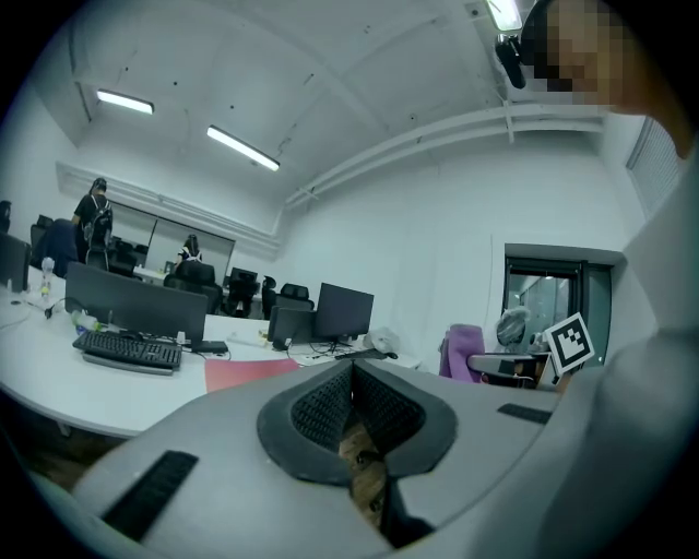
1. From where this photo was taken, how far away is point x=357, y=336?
about 149 cm
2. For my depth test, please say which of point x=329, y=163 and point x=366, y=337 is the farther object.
point x=329, y=163
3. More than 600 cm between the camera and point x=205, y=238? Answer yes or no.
no
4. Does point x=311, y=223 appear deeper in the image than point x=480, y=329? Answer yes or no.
yes
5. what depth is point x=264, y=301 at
about 228 cm
